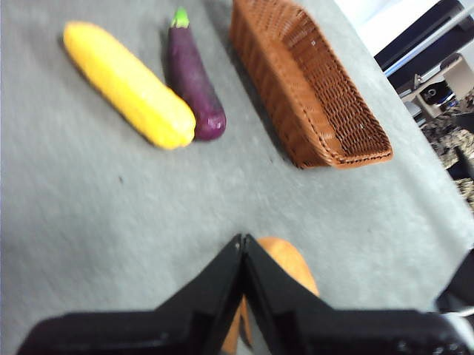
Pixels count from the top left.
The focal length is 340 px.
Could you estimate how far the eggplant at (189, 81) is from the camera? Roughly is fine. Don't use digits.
thirty-three centimetres
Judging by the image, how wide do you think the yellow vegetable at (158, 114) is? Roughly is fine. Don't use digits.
four centimetres
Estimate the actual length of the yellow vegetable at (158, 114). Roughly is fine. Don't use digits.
fourteen centimetres
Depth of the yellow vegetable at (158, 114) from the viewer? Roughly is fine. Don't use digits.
twenty-eight centimetres
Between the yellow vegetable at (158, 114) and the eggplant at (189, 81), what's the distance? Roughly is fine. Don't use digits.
seven centimetres
